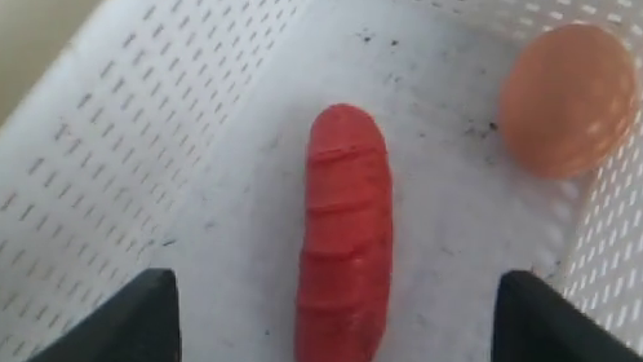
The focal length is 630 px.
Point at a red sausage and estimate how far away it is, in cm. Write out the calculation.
Location: (346, 247)
Edges: (303, 247), (392, 253)
Apparent size = sqrt((392 - 303)^2 + (253 - 247)^2) = 89 px
Real size ≈ 2.7 cm
Distance from the camera = focal length * real size / apparent size = 630 * 2.7 / 89 = 19.1 cm
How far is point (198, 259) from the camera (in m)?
0.213
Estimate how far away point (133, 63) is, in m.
0.167
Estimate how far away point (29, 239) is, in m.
0.154
